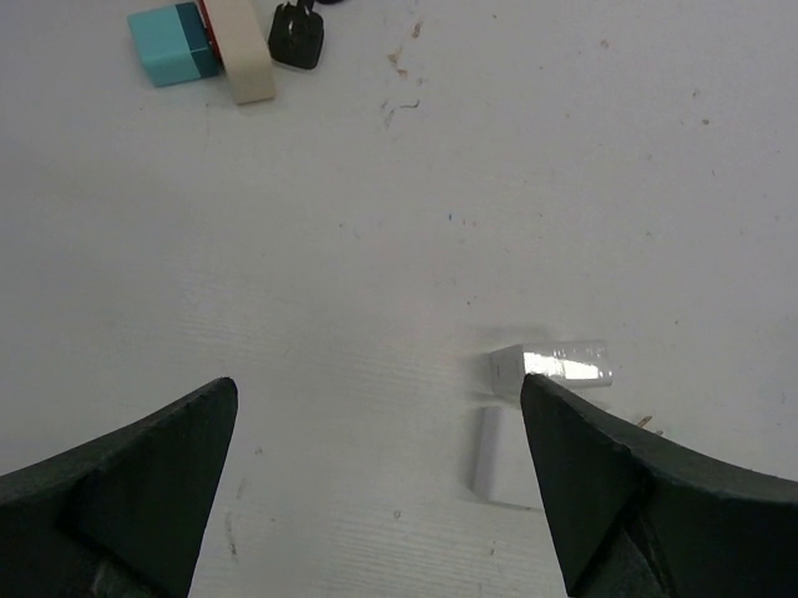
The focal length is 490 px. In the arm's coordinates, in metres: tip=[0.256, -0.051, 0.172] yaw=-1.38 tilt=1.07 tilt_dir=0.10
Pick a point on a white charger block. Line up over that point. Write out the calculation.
White charger block: at (505, 479)
Spot straight below the gripper: (349, 397)
Error right in the picture ~ 0.090 m
Error up in the picture ~ -0.048 m
Picture right, in the arm's axes = (cos(yaw), sin(yaw)) = (cos(-1.38), sin(-1.38)) = (0.190, -0.982)
Picture up, in the arm's axes = (-sin(yaw), cos(yaw)) = (0.982, 0.190)
Move = error right * picture right + error up * picture up = 0.090 * (0.190, -0.982) + (-0.048) * (0.982, 0.190) = (-0.030, -0.098) m
Target = tip + move = (0.256, -0.051) + (-0.030, -0.098) = (0.226, -0.149) m
Length of the move = sqrt((-0.030)**2 + (-0.098)**2) = 0.102 m
Already lined up (within 0.02 m)? 0.102 >= 0.02, so no
